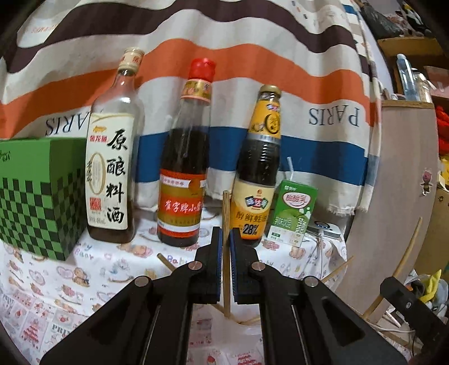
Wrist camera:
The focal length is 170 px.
Not the length, the width: how wide is the red-capped bottle located at (x=184, y=162)? A rough figure will do. Use a full sentence. The real-world width of the red-capped bottle located at (x=184, y=162) is close to 6 centimetres.
